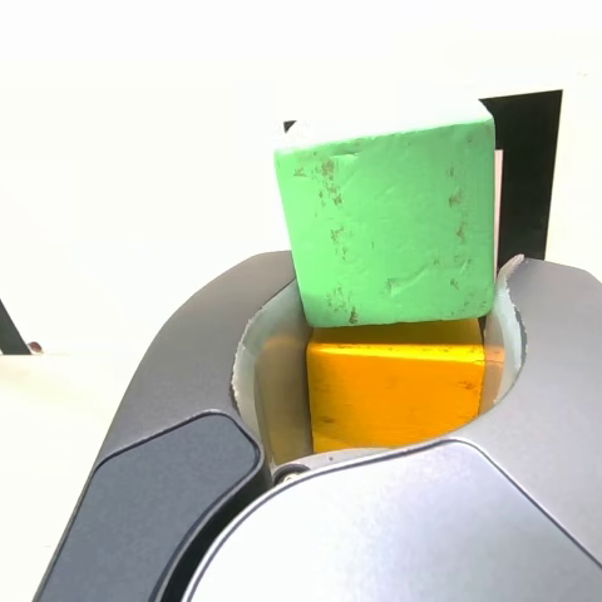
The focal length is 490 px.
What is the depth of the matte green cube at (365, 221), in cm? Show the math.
Real size: about 3.7 cm
Edges: (288, 231), (494, 206)
Size in the image = sqrt((494 - 288)^2 + (231 - 206)^2) = 208 px
Depth = focal length * real size / size in the image = 490 * 3.7 / 208 = 8.7 cm
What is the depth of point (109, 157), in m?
0.206
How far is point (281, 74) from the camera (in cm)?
17.7
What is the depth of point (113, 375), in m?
0.276
